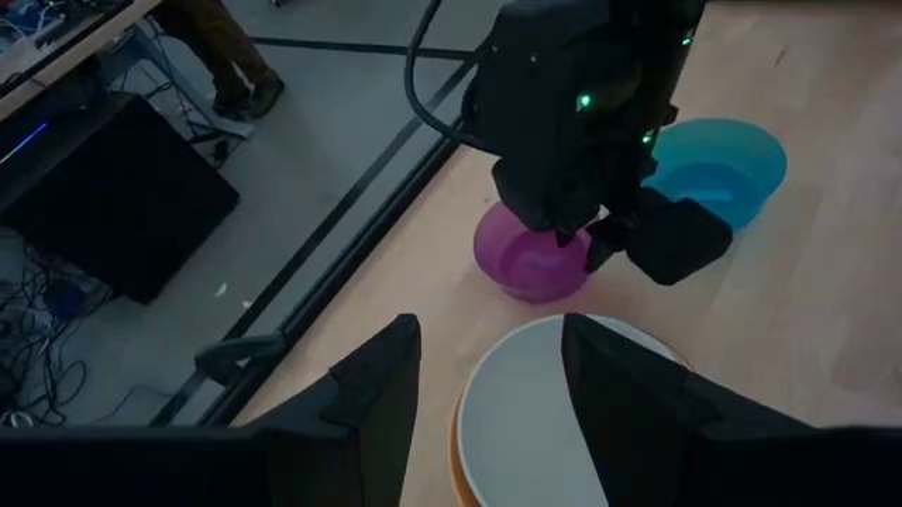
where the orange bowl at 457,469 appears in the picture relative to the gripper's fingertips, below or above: below
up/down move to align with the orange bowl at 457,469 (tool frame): down by 18cm
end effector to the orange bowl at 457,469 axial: 14cm
